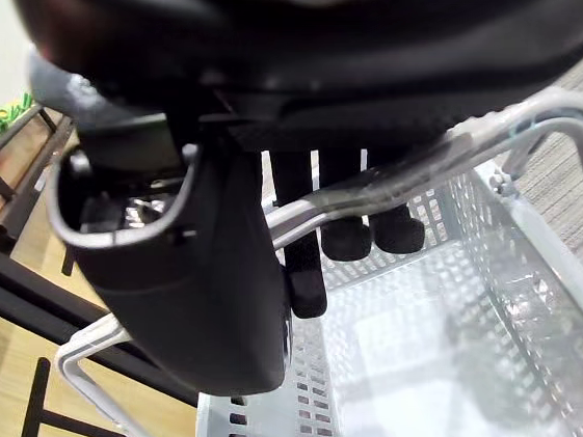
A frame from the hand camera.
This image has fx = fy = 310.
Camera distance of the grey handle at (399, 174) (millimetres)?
78 mm

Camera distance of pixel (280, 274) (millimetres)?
99 mm

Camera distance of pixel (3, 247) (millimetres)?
487 mm

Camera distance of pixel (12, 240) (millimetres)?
512 mm

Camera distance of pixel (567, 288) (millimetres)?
132 mm

